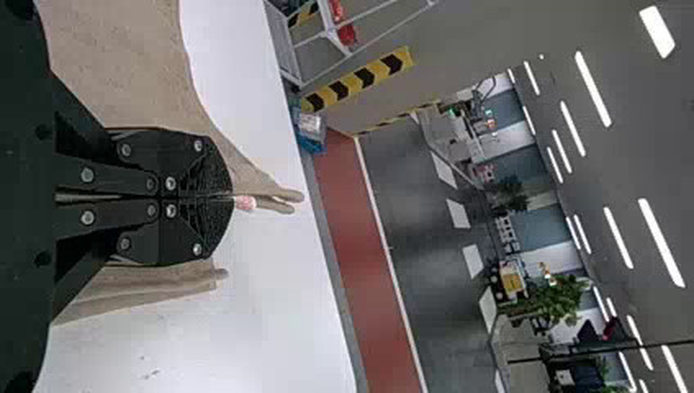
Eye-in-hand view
Depth comparison between the spot at pixel (424, 154) and the spot at pixel (342, 95): which is farther?
spot at pixel (424, 154)

Determine whether the spot at pixel (297, 20) is positioned farther from the camera than the spot at pixel (483, 169).
no

From the camera's point of view, is the spot at pixel (449, 238) or the spot at pixel (645, 125) farther away?
spot at pixel (449, 238)

Checking: how far is the spot at pixel (617, 180) from my camera right now, in centimetres? Number only.
588

